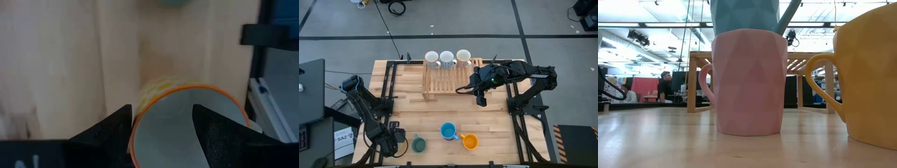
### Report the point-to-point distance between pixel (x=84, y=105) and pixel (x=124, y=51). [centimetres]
Approximately 9.3 cm

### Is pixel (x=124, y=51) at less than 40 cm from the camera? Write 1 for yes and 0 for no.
1

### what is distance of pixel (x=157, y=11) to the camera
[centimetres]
Approximately 19.0 cm

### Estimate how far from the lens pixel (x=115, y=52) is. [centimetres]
Approximately 19.7 cm

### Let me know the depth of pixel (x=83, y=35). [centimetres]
Approximately 18.9 cm

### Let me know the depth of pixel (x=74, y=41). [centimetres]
Approximately 18.9 cm

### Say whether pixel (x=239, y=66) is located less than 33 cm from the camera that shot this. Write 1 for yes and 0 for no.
1

